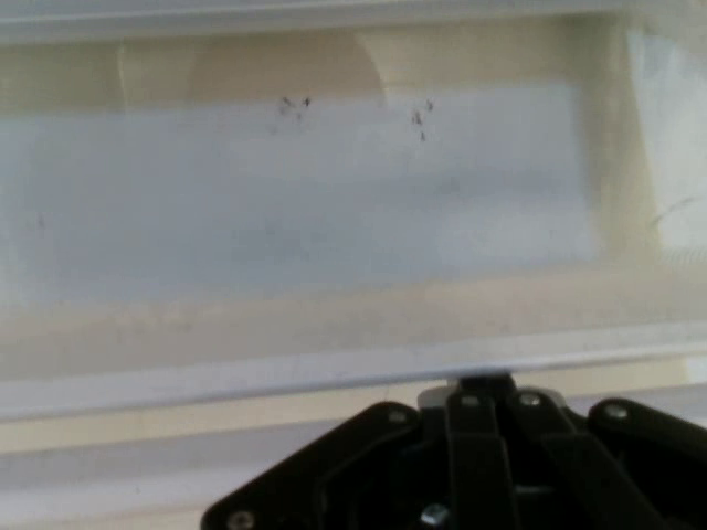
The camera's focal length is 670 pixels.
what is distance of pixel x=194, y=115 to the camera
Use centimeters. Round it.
Looks like 37 centimeters.
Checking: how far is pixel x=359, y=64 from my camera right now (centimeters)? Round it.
Pixel x=359, y=64 sits about 38 centimeters away.
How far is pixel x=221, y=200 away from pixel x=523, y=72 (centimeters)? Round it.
I'd say 19 centimeters.
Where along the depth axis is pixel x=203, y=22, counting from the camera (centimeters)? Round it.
That's 36 centimeters.
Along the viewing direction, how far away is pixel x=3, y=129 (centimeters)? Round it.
Approximately 37 centimeters.
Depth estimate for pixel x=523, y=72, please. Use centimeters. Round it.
Depth: 38 centimeters.
